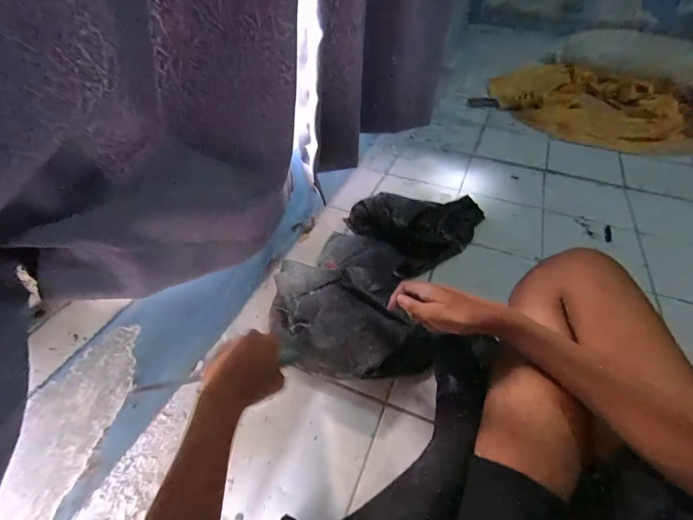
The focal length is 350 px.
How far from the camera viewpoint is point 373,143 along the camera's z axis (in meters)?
1.062

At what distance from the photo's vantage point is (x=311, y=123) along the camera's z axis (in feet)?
1.599

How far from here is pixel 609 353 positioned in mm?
363

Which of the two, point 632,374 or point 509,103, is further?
point 509,103

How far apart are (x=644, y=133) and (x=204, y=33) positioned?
1.462m

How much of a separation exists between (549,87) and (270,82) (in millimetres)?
1328

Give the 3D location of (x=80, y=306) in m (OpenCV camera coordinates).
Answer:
(-0.249, 0.044, 0.324)

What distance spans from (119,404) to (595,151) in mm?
1375

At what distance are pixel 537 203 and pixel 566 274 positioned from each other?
1.678 ft

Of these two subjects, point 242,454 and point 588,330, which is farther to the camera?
point 242,454

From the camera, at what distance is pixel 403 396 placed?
1.651 ft

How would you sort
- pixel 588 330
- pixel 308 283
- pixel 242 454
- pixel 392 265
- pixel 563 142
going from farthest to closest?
pixel 563 142, pixel 392 265, pixel 308 283, pixel 242 454, pixel 588 330

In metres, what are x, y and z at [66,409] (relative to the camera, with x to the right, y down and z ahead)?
(-0.280, 0.150, 0.347)

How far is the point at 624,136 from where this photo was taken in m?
1.179

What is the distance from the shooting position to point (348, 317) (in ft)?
1.787

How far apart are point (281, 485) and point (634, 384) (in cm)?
40.7

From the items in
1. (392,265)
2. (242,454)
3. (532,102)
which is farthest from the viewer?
(532,102)

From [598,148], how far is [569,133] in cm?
10.4

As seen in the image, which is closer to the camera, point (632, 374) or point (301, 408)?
point (632, 374)

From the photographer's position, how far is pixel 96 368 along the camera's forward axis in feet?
1.199

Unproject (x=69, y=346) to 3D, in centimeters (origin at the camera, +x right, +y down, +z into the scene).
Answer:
(-26.4, 8.2, 33.0)

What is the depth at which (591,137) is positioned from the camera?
3.826 feet

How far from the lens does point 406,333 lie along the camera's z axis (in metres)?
0.513
